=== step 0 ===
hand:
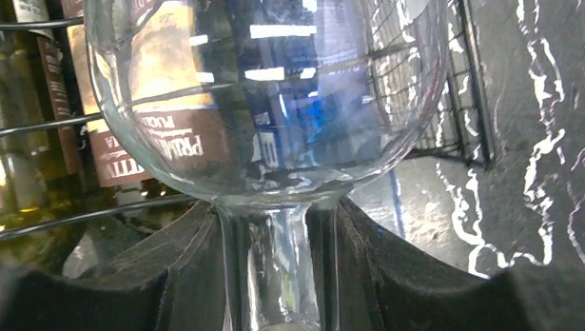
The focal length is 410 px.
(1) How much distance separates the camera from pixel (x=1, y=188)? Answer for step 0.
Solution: Around 198 millimeters.
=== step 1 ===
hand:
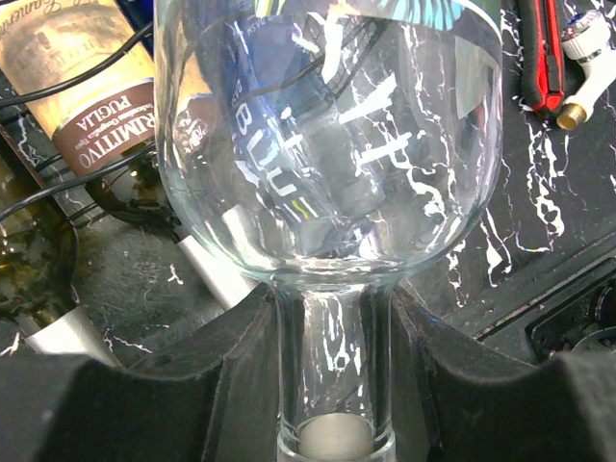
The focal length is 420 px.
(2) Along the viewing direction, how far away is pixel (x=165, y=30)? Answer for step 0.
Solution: 87 millimeters or so.
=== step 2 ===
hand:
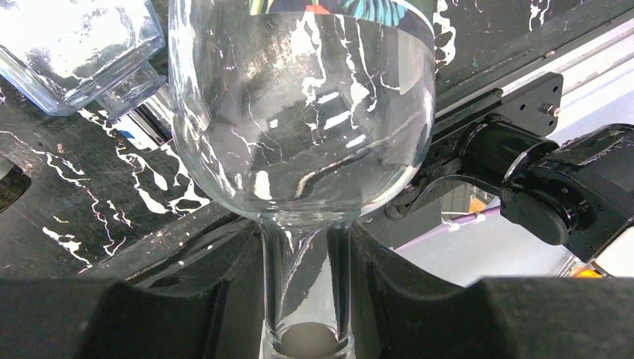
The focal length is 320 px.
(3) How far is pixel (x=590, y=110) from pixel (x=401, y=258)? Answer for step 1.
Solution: About 380 millimeters apart.
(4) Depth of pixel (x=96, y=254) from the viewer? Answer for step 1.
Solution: I'd estimate 291 millimeters.
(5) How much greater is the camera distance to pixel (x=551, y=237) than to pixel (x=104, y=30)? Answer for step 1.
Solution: The gap is 162 millimeters.
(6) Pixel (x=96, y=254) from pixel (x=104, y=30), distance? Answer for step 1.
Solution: About 144 millimeters.
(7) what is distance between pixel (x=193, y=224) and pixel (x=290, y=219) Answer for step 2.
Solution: 190 millimeters
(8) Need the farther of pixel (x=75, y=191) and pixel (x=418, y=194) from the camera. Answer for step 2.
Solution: The farther one is pixel (x=418, y=194).
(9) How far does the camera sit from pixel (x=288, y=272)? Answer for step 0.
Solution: Approximately 118 millimeters.
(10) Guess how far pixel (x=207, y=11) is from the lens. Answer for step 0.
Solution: I'd estimate 83 millimeters.
